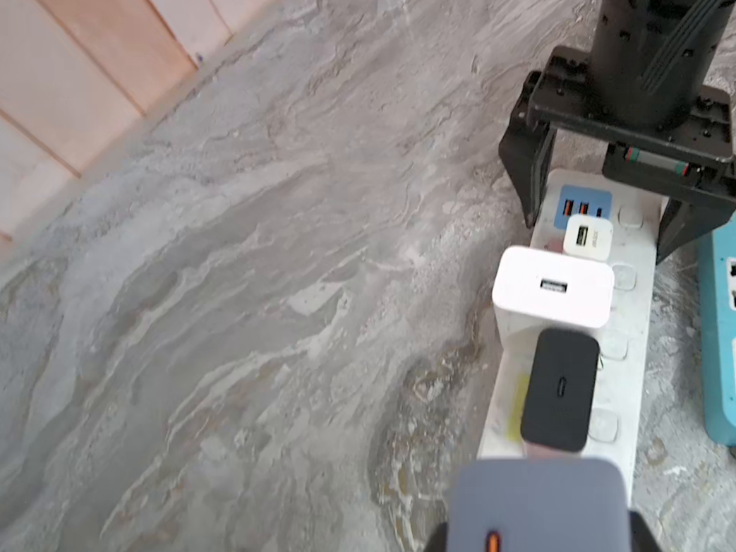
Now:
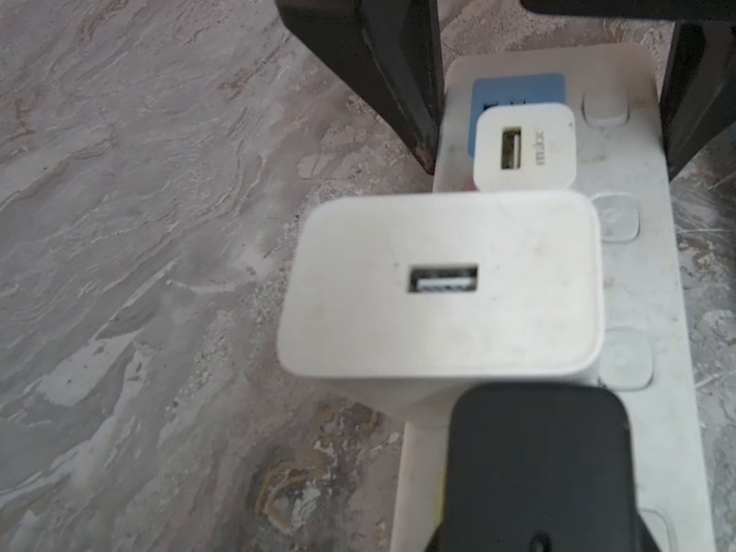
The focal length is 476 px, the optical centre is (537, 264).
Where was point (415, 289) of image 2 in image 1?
[541, 286]
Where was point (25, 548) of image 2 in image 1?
[283, 383]
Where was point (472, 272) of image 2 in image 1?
[564, 285]
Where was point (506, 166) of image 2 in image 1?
[578, 243]
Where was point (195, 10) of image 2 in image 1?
[383, 89]
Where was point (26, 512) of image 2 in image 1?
[283, 365]
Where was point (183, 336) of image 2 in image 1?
[371, 290]
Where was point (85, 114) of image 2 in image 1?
[311, 143]
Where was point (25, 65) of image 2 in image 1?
[272, 101]
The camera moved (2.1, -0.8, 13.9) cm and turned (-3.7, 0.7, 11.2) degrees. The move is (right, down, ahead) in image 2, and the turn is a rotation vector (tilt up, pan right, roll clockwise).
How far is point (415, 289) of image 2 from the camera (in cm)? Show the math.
Match in image 1: (541, 286)
Lens distortion: small
Corrected for the turn = (541, 286) rotated by (3.7, -0.7, -11.2) degrees = (536, 255)
Shift in x = 536 − 415 = 121 px
Pixels from centre = 536 − 537 = -1 px
Depth = (focal length × move right − pixels from centre × move ahead) ÷ shift = (476 × 2.1 − (-1) × 13.9) ÷ 121 = (999.6 − (-13.9)) ÷ 121 = 1013.5 ÷ 121 = 8.4 cm
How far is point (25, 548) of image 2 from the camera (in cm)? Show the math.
Match in image 1: (283, 383)
Lens distortion: small, but non-square pixels can throw off triangulation
Depth by eye ≈ 15.3 cm
